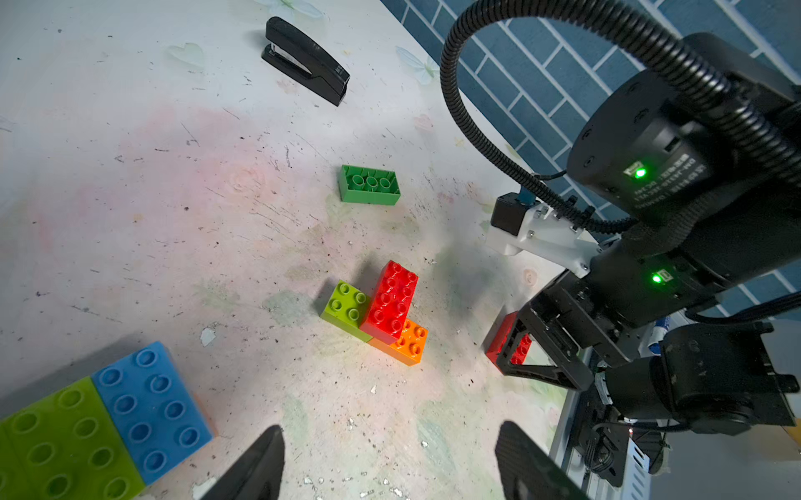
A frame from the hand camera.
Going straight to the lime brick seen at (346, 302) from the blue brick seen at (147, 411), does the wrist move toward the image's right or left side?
Right.
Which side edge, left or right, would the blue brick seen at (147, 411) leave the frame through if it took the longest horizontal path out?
Right.
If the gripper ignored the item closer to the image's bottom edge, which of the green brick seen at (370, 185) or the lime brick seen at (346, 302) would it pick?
The green brick.
